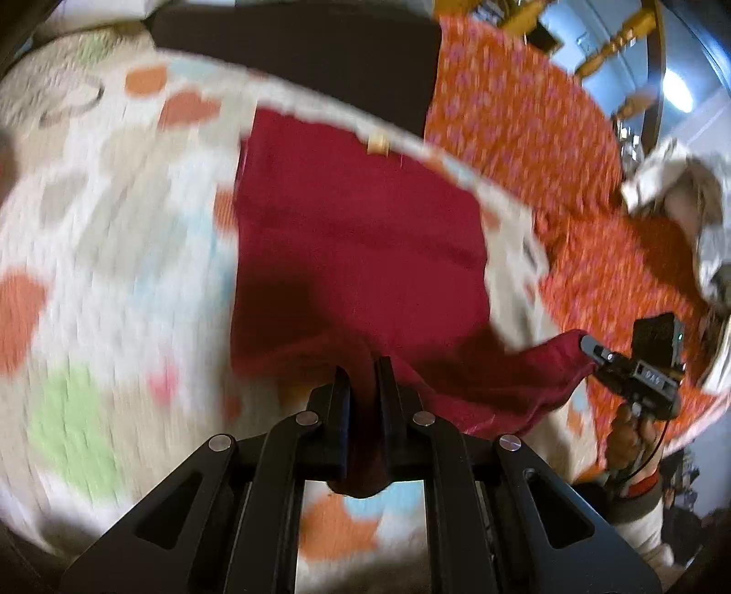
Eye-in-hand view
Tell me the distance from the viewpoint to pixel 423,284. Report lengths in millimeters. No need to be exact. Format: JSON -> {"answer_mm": 326}
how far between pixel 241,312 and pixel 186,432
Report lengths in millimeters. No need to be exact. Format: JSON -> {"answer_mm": 106}
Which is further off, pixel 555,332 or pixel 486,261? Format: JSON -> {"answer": "pixel 555,332"}
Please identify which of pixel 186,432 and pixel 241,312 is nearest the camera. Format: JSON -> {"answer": "pixel 186,432"}
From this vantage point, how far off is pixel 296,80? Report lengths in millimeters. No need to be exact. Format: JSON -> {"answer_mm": 389}
